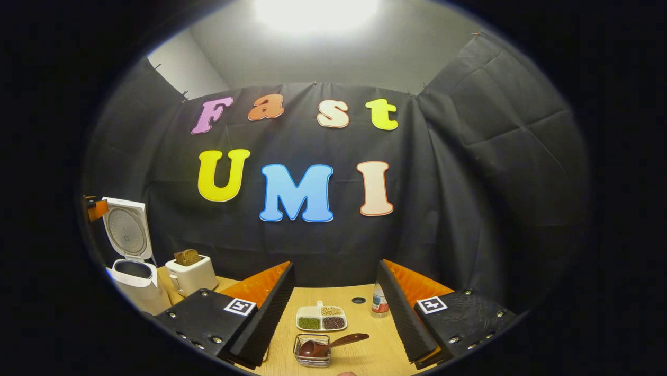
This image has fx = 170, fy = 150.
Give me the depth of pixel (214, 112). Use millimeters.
Estimated at 901 mm.

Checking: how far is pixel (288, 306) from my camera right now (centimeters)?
Around 46.7 cm.

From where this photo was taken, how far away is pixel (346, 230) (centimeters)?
About 82.5 cm from the camera.

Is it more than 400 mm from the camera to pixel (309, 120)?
Yep.

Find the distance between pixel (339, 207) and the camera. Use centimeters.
Around 85.4 cm.

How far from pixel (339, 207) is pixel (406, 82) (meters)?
Best guess: 2.370 m.

